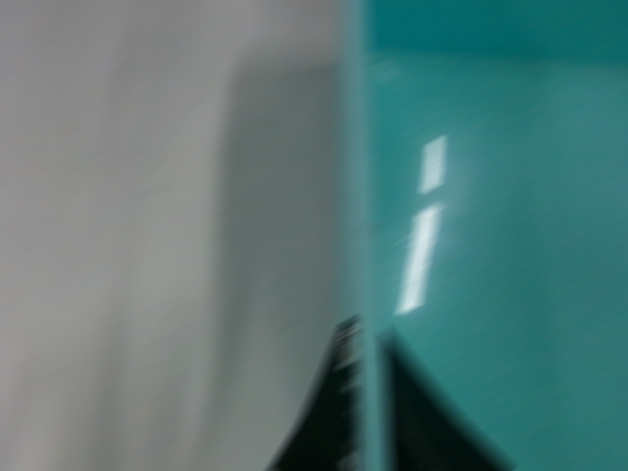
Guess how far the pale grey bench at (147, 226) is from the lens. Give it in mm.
174

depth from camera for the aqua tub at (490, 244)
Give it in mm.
178

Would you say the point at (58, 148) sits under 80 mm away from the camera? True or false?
False

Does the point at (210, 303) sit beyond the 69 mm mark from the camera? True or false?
True

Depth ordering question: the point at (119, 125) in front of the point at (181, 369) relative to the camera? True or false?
False

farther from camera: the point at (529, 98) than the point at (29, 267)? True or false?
True

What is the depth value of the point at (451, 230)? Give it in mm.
178

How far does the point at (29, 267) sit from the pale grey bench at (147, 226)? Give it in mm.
51

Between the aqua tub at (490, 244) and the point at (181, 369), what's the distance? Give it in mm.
143

